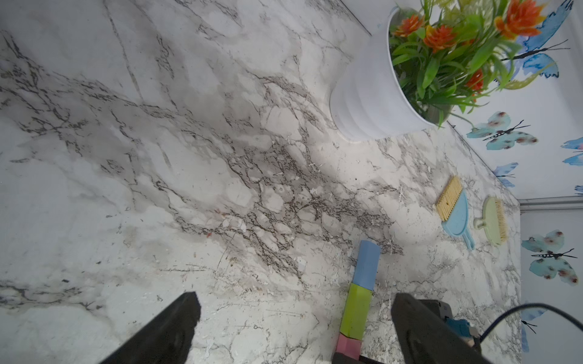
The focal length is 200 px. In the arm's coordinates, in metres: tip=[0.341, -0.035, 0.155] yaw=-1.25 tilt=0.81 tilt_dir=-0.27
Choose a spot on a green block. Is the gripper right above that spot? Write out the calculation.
Green block: at (353, 325)
Going straight down, the gripper lands at: (226, 258)
Gap right in the picture ≈ 0.161 m
Gap up in the picture ≈ -0.088 m
Picture right, in the arm's axes = (cos(yaw), sin(yaw)) = (cos(-1.25), sin(-1.25)) = (0.315, -0.949)
Picture up, in the arm's axes = (-sin(yaw), cos(yaw)) = (0.949, 0.315)
Move = gap right × picture right + gap up × picture up = 0.161 × (0.315, -0.949) + (-0.088) × (0.949, 0.315) = (-0.033, -0.181) m
Target = tip + move = (0.341, -0.035) + (-0.033, -0.181) = (0.308, -0.216) m
Length of the move = √((-0.033)² + (-0.181)²) = 0.184 m
Lined up (within 0.02 m)? 0.184 ≥ 0.02, so no
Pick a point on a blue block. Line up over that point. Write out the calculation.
Blue block: at (369, 253)
Going straight down, the gripper lands at: (226, 258)
Gap right in the picture ≈ 0.197 m
Gap up in the picture ≈ -0.006 m, ignoring height (the point only appears above the landing spot because of the viewpoint)
Picture right, in the arm's axes = (cos(yaw), sin(yaw)) = (cos(-1.25), sin(-1.25)) = (0.315, -0.949)
Picture up, in the arm's axes = (-sin(yaw), cos(yaw)) = (0.949, 0.315)
Move = gap right × picture right + gap up × picture up = 0.197 × (0.315, -0.949) + (-0.006) × (0.949, 0.315) = (0.056, -0.189) m
Target = tip + move = (0.341, -0.035) + (0.056, -0.189) = (0.397, -0.224) m
Length of the move = √(0.056² + (-0.189)²) = 0.197 m
Lined up to begin with (within 0.02 m)? 0.197 ≥ 0.02, so no
